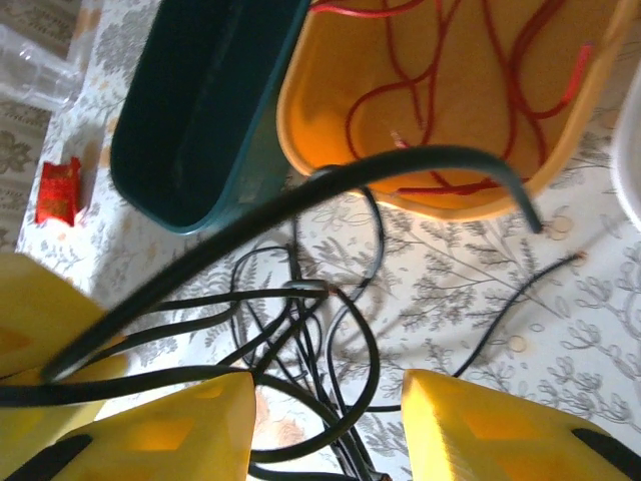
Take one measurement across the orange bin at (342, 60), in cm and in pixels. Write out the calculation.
Physical size ≈ 16.2 cm
Opposite edges: (280, 97), (598, 97)
Size in the image = 598 − 280 = 318 px
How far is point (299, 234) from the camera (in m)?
0.301
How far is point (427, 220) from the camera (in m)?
0.249
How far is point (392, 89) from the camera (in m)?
0.270
